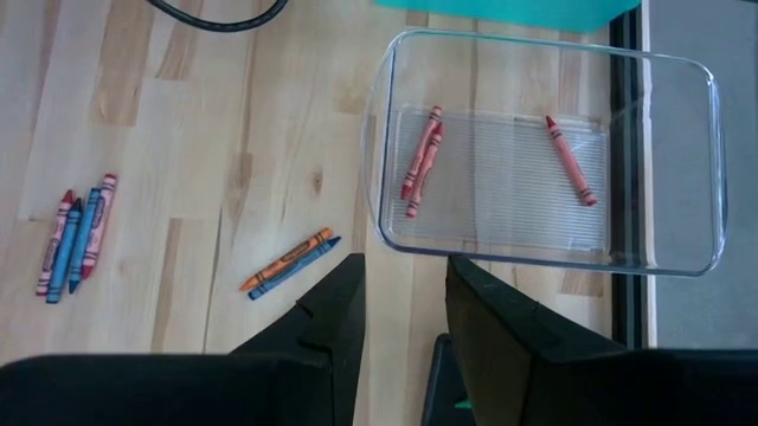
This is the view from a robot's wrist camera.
The left-right offset of the blue crayon at (75, 213) with respect to the end effector is 0.271 m left.
Relative to the end effector, the red crayon at (588, 199) falls on the right.
